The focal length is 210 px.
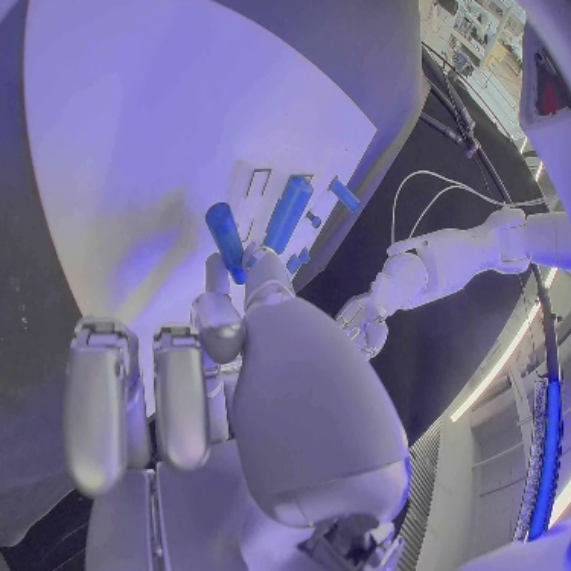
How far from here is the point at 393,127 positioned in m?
0.369

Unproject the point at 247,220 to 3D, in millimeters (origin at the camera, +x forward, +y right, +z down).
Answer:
(156, -29, -41)

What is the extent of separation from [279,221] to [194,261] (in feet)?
0.248

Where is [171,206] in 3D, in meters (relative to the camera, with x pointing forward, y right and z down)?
(0.102, -0.063, -0.038)

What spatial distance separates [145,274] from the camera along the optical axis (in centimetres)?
11.3

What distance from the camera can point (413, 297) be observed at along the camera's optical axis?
14.32 inches

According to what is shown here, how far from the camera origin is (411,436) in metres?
0.947

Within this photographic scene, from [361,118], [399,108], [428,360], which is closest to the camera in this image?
[361,118]

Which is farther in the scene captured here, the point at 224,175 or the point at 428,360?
the point at 428,360

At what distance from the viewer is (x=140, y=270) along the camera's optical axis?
4.24 inches

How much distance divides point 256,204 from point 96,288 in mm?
117

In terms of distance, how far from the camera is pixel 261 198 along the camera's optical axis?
15.1 centimetres

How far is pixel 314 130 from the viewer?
17.0cm

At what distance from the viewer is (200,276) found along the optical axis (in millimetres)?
169

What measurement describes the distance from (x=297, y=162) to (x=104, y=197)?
15.9 cm

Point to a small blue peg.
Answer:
[226,241]

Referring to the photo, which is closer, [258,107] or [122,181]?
[122,181]

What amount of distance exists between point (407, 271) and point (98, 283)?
0.442m
